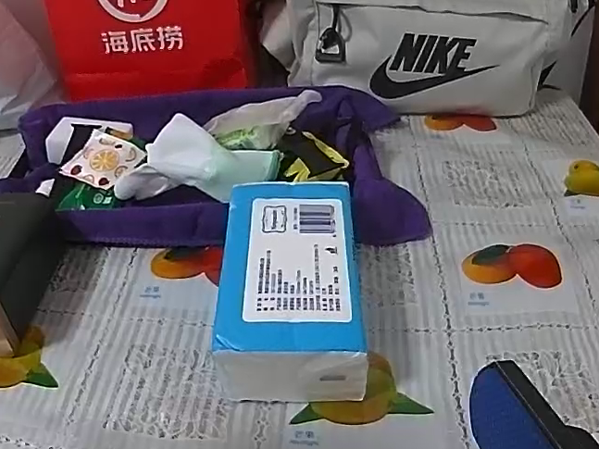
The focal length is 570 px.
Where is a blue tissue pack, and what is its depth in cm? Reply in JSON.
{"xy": [288, 314], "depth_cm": 32.8}
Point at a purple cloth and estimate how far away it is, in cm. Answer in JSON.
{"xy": [385, 214], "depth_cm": 44.8}
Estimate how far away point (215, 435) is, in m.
0.326
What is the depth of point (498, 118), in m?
0.602
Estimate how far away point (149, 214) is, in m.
0.455
